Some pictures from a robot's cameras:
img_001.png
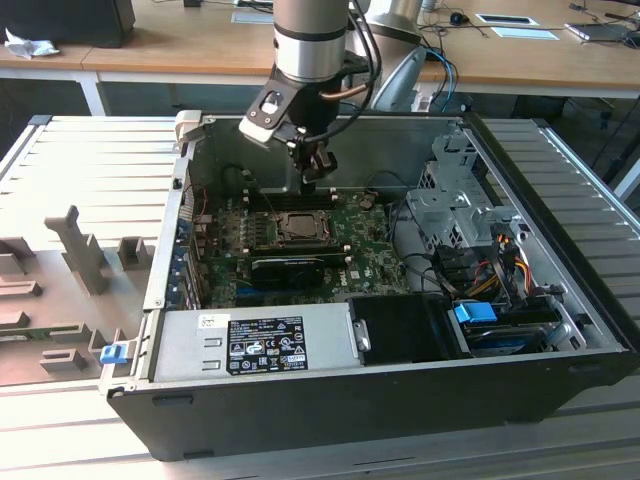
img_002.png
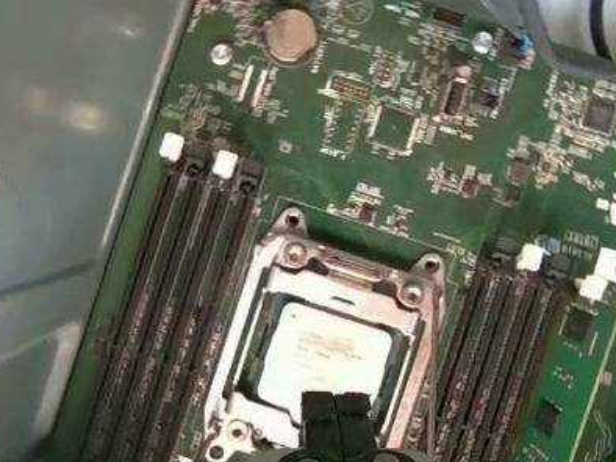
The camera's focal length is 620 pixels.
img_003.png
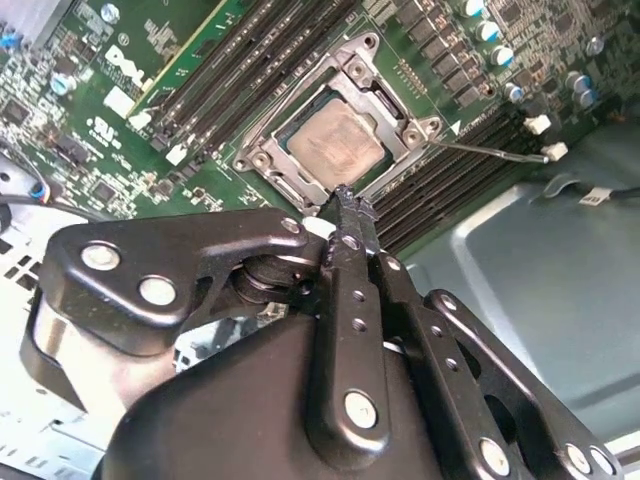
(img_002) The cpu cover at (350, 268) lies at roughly 232 mm from the camera.
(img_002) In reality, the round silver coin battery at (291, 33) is 21 mm wide.
